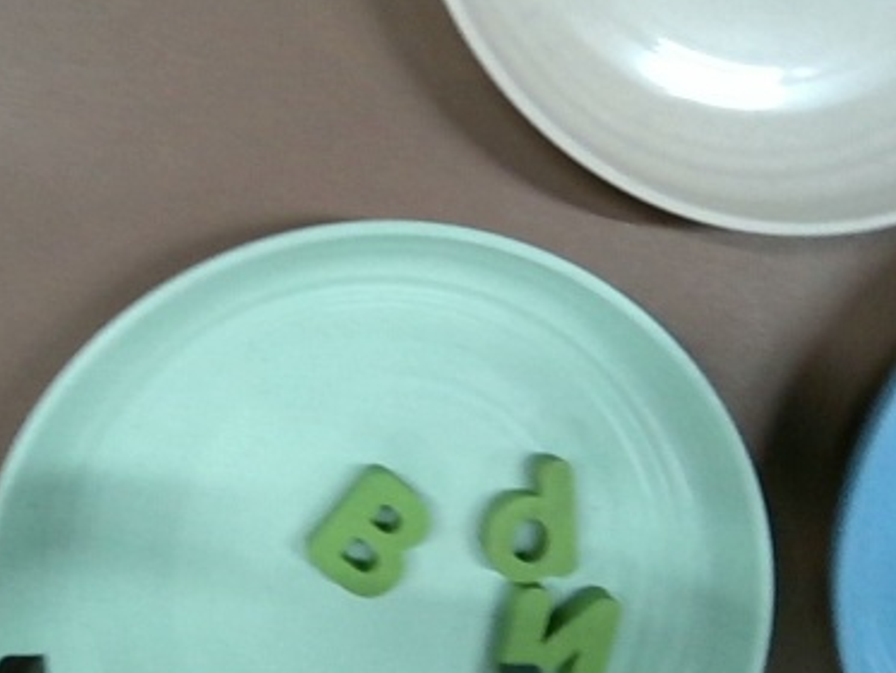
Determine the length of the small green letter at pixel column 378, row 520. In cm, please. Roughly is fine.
3 centimetres.
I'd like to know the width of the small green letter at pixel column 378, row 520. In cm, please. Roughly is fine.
Roughly 2 centimetres.
